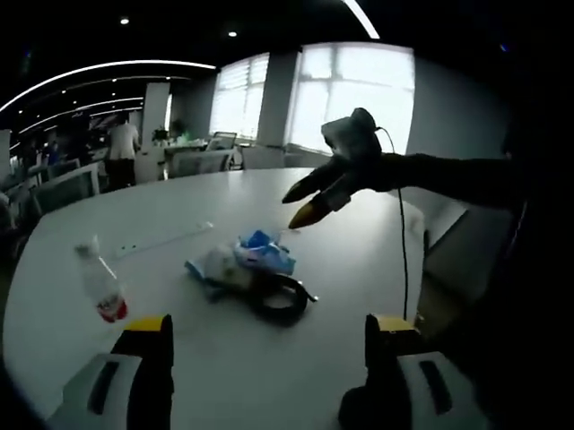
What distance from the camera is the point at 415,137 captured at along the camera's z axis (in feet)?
4.683

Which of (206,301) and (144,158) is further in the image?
(144,158)

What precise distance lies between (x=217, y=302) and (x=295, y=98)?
300.9 centimetres

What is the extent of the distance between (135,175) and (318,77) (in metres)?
2.951

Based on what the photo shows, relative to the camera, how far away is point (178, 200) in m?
0.658

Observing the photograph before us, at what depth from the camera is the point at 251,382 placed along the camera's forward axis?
0.196 m

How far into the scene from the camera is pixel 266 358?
23.3cm

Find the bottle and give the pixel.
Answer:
[103, 291]

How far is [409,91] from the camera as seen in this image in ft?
4.253

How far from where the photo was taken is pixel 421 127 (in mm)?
1339

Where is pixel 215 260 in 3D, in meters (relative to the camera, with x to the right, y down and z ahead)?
(-0.108, 0.057, 0.311)

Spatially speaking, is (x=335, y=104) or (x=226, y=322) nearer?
(x=226, y=322)

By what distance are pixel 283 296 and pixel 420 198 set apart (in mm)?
1950

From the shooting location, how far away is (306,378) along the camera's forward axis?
20.7 cm

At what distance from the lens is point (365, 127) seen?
20.9 cm

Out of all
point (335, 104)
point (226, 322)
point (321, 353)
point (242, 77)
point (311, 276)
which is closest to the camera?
point (321, 353)

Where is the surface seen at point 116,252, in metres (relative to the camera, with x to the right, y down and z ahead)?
(-0.429, 0.067, 0.363)

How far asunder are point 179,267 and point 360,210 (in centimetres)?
71.1
